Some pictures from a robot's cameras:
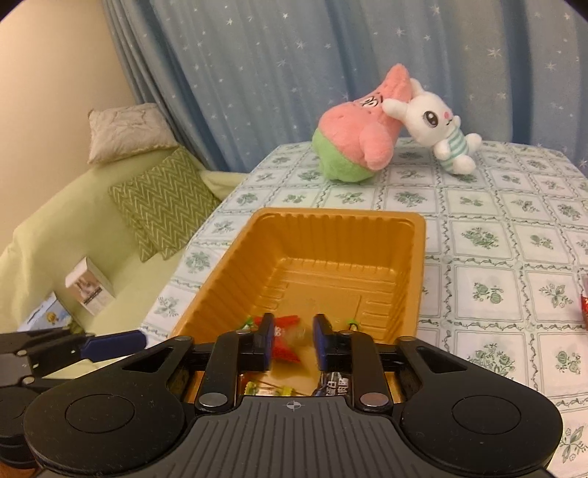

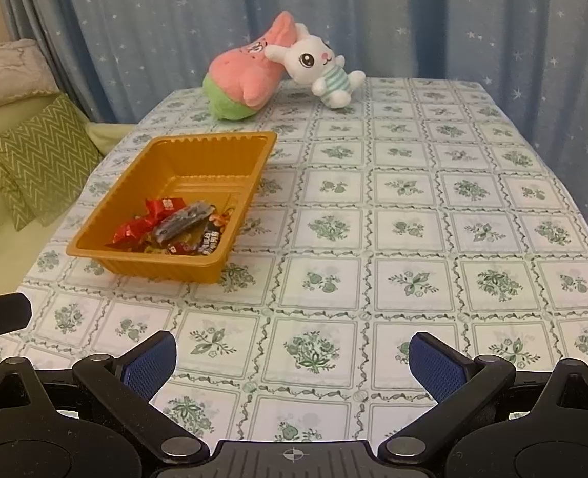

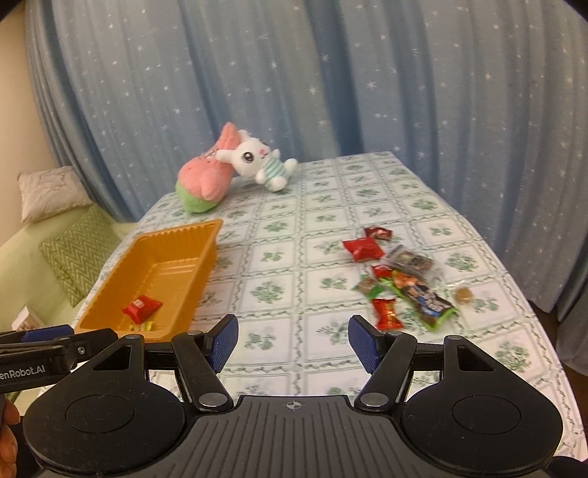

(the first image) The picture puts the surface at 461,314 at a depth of 24.2cm.
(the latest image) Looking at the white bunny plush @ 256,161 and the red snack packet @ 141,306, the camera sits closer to the red snack packet.
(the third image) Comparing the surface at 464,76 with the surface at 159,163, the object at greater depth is the surface at 159,163.
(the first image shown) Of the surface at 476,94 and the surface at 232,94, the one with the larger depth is the surface at 232,94.
